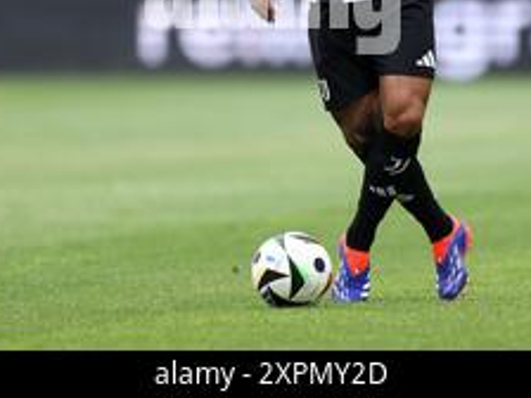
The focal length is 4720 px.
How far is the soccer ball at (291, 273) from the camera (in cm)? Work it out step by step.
Edges: (249, 269), (333, 268)
Actual size ≈ 34.1 cm
Apparent size = sqrt((333 - 249)^2 + (269 - 268)^2) = 84 px
Depth = focal length * actual size / apparent size = 4720 * 34.1 / 84 = 1916.1 cm
